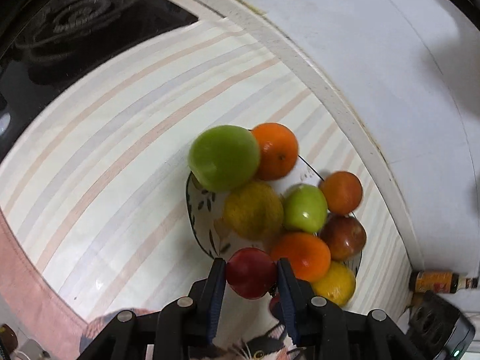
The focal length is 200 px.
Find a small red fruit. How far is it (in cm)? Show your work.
Location: (252, 272)
Opposite edges: (237, 250), (265, 294)
Apparent size = sqrt((265 - 237)**2 + (294 - 250)**2) = 52 px
True size ~ 3.0 cm
Distance = focal length * true size / apparent size = 200 * 3.0 / 52 = 11.5 cm
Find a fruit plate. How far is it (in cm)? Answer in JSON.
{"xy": [200, 214], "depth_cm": 19.0}
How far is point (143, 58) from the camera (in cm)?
18.5
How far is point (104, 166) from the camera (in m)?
0.166
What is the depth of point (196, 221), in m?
0.180
